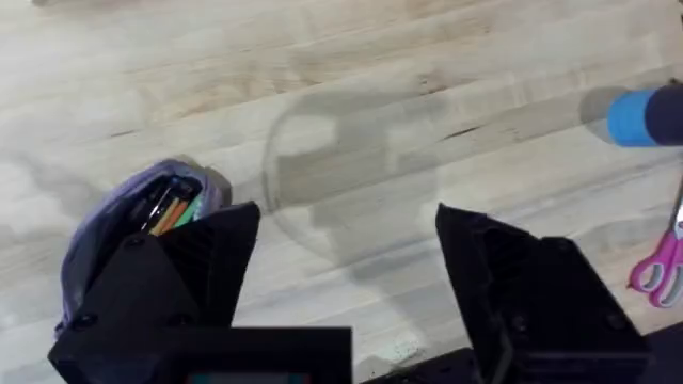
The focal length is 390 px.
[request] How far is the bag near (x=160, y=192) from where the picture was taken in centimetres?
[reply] 41.7 centimetres
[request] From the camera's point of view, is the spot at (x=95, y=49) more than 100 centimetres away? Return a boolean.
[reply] False
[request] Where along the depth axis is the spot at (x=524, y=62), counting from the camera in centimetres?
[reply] 49.9 centimetres
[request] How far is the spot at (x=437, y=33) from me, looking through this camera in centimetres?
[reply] 48.3 centimetres
